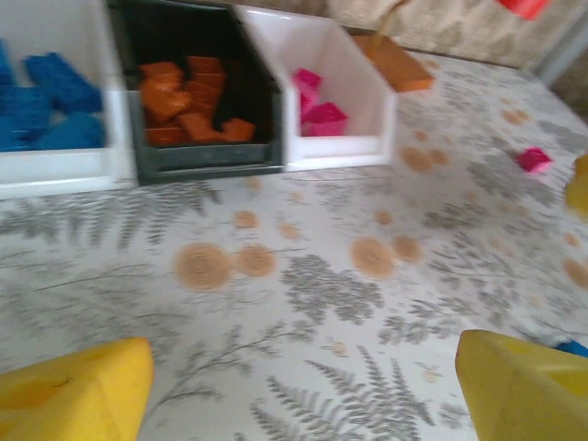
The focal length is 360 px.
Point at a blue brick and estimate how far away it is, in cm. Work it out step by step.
Location: (72, 94)
Edges: (31, 57), (93, 111)
Span in the image = sqrt((93 - 31)^2 + (111 - 57)^2) = 82 px
Physical span: about 6.7 cm
Depth = focal length * physical span / span in the image = 360 * 6.7 / 82 = 29.4 cm
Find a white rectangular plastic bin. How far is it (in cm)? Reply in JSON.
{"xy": [292, 41], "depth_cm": 39.9}
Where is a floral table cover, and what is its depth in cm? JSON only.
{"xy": [303, 303], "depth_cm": 27.2}
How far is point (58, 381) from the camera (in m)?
0.071
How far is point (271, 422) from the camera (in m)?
0.217
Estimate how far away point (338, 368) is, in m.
0.249
